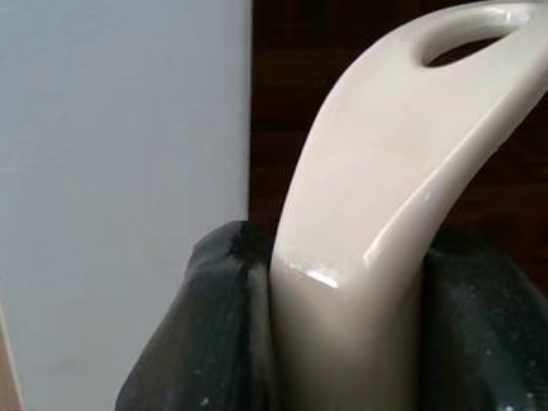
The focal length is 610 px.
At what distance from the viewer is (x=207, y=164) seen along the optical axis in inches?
10.98

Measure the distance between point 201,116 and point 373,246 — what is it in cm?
21.1

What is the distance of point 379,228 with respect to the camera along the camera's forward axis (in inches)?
2.65

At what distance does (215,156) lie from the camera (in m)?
0.278

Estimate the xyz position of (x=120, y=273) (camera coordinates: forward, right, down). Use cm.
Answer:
(29.7, -7.6, 3.4)

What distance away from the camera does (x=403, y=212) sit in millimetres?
67

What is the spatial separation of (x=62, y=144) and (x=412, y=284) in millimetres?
227

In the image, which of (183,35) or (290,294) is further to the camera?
(183,35)

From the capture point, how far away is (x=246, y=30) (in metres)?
0.260

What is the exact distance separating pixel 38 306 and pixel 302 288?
0.856ft

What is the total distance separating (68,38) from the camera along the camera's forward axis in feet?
0.813

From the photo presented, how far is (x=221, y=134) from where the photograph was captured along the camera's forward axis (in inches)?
10.79

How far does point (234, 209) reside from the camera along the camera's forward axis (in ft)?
0.952

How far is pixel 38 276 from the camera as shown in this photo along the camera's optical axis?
0.949ft

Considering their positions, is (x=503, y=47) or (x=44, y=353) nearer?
(x=503, y=47)

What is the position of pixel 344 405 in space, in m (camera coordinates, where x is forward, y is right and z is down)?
(0.073, 0.009, 0.025)

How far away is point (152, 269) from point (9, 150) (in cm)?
8.5

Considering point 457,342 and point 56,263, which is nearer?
point 457,342

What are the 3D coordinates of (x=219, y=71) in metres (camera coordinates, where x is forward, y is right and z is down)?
(0.263, -0.023, -0.057)

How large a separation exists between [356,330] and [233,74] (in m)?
0.210

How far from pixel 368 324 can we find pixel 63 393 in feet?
0.996
